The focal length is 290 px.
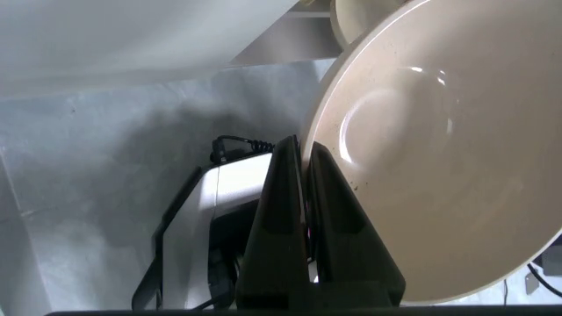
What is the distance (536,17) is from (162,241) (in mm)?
564

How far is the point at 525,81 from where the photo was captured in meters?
0.14

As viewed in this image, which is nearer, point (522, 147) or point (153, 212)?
point (522, 147)

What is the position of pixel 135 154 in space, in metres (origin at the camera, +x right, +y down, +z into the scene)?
(-0.349, -0.016, 0.687)

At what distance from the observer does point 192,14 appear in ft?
0.99

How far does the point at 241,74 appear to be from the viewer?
0.78 meters

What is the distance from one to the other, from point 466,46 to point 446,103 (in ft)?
0.10

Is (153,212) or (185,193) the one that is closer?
(185,193)

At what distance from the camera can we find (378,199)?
0.16m

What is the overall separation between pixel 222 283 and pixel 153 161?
339 mm

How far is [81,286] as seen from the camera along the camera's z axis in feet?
2.22

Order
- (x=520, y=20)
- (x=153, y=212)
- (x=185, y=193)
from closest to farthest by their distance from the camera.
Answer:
1. (x=520, y=20)
2. (x=185, y=193)
3. (x=153, y=212)

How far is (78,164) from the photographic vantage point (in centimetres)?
63.3

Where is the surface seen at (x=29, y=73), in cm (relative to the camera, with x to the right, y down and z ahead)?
(-33.6, -11.7, 37.9)

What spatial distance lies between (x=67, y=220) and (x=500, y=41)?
2.613 ft

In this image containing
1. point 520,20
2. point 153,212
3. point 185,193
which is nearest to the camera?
point 520,20

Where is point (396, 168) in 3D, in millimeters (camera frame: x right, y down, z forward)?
(66, 4, 165)

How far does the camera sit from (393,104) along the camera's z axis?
15.4 centimetres

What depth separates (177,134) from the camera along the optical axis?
726mm

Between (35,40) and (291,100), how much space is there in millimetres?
647

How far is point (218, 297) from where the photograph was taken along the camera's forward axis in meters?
0.60

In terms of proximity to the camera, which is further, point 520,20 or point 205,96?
point 205,96

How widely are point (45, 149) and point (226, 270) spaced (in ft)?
1.51
